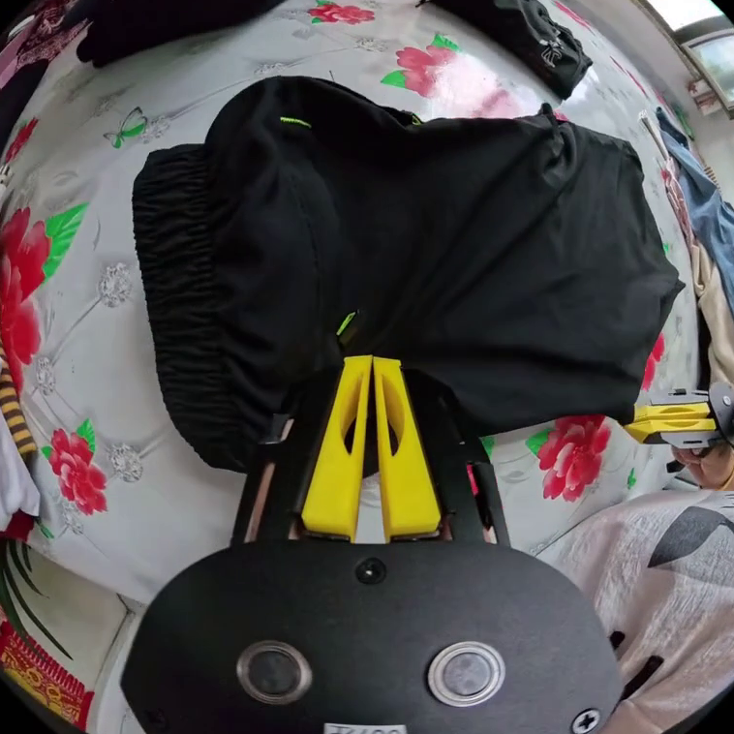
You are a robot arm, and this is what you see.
### How far does the camera sit from the spot at pixel (137,399)?
[A] 11.6 centimeters
[B] 7.9 centimeters
[C] 17.1 centimeters
[D] 25.3 centimeters
[C] 17.1 centimeters

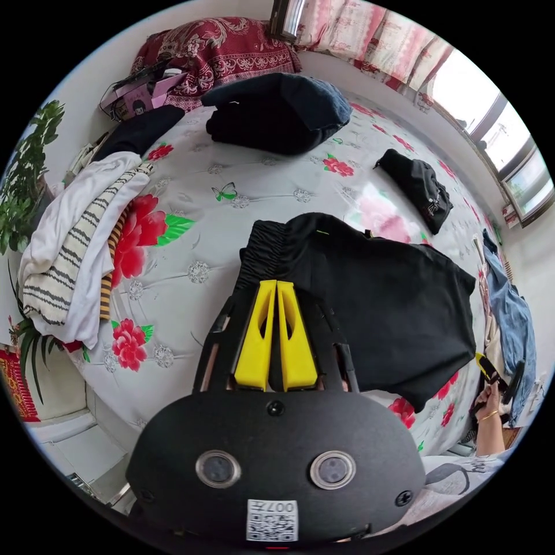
### How far does the camera sit from the spot at pixel (186,388)?
[A] 19.3 centimeters
[B] 33.9 centimeters
[A] 19.3 centimeters

